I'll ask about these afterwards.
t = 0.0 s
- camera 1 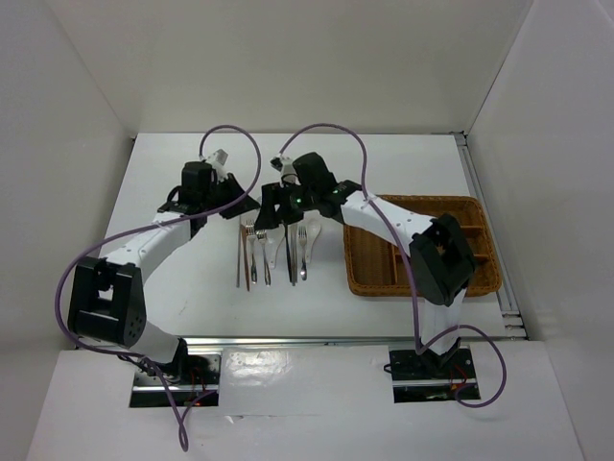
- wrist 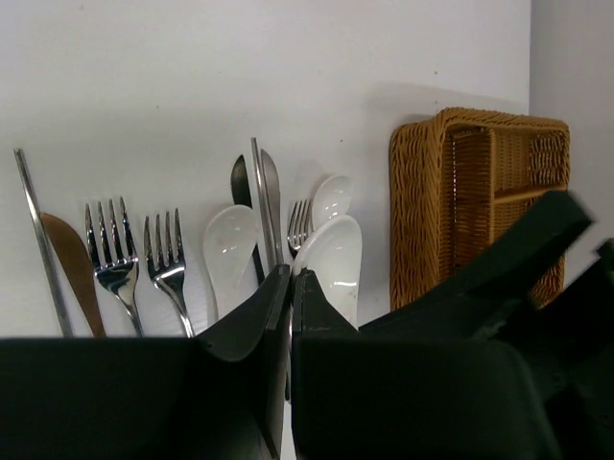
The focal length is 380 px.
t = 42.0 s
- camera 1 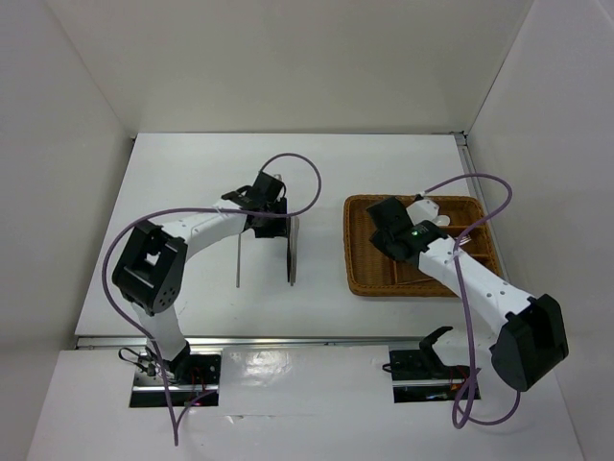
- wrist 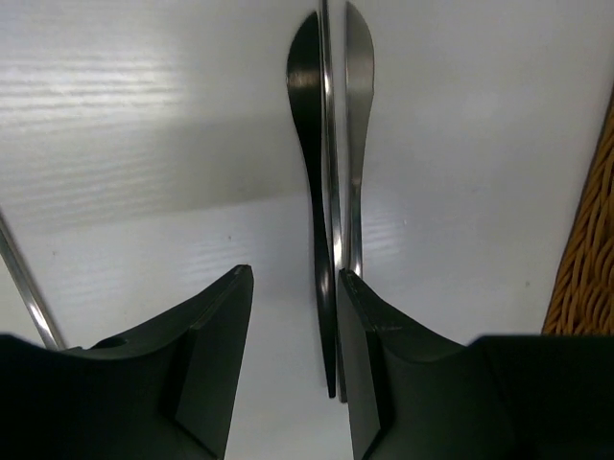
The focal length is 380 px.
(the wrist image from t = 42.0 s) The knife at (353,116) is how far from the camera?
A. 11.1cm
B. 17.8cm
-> B
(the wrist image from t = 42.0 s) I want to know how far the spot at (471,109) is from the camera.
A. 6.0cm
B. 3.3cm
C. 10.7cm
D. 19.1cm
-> D
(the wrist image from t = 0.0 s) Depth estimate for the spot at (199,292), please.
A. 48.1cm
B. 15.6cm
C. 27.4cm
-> C
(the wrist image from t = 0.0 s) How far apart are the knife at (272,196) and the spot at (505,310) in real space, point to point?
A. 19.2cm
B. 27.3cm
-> A
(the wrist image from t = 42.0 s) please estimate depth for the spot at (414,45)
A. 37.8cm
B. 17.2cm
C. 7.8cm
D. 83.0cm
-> B
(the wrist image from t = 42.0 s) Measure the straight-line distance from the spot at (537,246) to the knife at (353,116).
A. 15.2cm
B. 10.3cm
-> A
